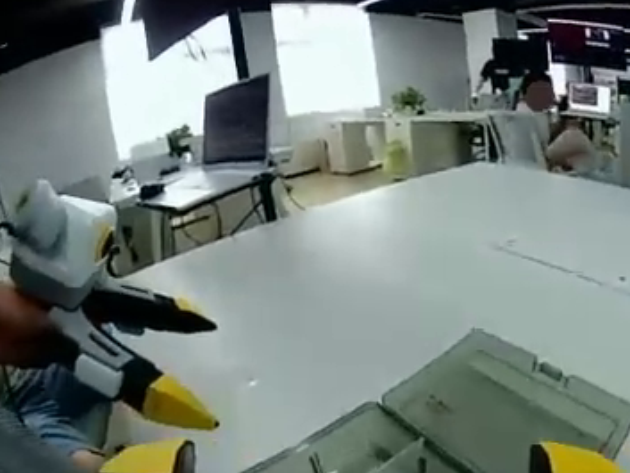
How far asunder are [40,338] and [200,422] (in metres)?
0.130

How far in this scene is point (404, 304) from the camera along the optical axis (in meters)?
0.455

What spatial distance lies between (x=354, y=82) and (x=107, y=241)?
219.29 inches

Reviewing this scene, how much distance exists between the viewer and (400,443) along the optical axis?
0.758 feet

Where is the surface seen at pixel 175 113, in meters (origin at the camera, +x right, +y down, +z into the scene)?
(-1.668, -1.493, 4.126)

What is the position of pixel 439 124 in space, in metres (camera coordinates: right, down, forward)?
(1.442, -1.361, 4.154)

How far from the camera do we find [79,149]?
368.1cm

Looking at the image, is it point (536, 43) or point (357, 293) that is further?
point (536, 43)

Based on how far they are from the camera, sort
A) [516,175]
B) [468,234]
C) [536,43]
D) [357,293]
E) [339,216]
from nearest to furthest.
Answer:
[357,293], [468,234], [339,216], [516,175], [536,43]

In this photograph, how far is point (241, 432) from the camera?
0.972ft

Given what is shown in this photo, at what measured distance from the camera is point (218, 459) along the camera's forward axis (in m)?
0.268

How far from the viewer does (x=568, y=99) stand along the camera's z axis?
7.902ft

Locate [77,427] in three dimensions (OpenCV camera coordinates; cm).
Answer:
(-58.8, 43.2, 68.8)

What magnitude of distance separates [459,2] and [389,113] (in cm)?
296.3

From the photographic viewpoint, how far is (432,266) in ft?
1.761

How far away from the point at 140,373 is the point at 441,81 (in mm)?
6832

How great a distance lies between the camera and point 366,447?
25.2 centimetres

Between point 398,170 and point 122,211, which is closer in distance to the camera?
point 122,211

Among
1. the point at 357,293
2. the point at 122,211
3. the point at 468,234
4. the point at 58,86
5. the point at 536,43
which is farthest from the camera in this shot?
the point at 58,86

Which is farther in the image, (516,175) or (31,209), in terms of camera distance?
(516,175)

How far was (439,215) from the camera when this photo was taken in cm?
75.7

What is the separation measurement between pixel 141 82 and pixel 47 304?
4.533 meters

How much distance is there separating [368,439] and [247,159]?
0.812 meters
